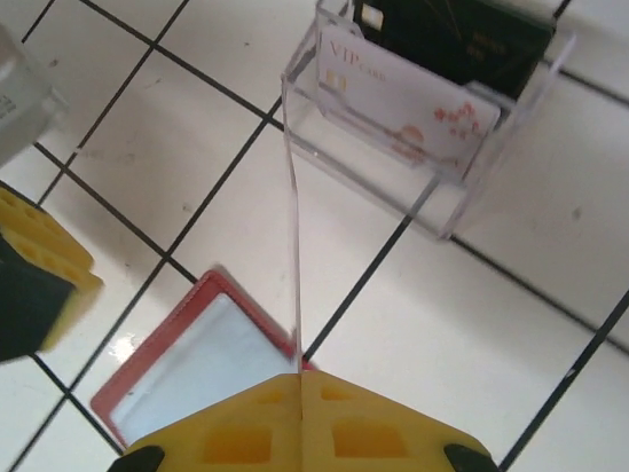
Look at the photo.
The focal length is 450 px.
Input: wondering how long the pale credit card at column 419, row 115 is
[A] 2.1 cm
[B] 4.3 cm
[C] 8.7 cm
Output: C
